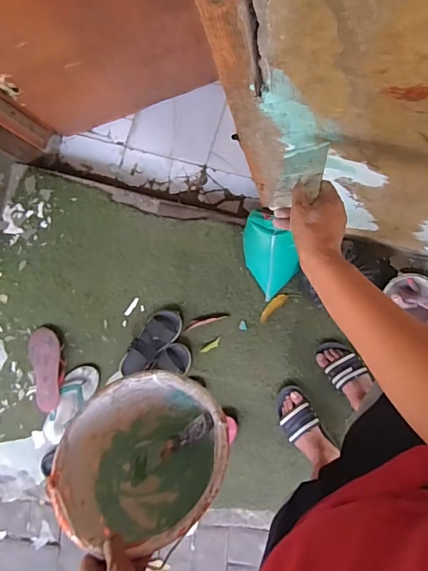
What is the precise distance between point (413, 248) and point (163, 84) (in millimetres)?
976

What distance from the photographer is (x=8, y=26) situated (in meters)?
1.057

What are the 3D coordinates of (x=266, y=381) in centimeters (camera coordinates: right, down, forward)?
(17.4, 28.3, 138.5)

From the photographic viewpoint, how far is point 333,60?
1.397ft

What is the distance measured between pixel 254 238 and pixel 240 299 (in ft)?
0.659

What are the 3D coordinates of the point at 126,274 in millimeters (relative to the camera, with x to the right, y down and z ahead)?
(-268, -48, 1468)

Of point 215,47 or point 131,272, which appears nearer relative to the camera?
point 215,47

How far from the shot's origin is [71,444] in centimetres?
71.8

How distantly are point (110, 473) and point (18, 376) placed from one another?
2.780 feet

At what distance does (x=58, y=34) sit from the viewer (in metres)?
1.140

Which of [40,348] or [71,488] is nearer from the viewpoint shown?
[71,488]

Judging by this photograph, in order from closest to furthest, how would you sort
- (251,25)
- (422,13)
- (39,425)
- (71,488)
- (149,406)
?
1. (422,13)
2. (251,25)
3. (71,488)
4. (149,406)
5. (39,425)

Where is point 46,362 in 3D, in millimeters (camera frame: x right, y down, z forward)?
(-502, 222, 1481)

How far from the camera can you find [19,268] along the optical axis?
5.003 ft

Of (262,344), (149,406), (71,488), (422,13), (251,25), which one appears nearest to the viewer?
(422,13)

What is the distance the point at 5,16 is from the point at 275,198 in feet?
2.853

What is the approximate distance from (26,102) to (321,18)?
48.09 inches

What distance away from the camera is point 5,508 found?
1645 mm

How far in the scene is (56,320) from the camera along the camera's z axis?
1506mm

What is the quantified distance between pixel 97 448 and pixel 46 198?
983mm

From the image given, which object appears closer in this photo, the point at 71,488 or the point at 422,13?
the point at 422,13

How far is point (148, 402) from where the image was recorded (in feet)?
2.616

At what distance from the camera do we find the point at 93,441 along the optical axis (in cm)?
75.3
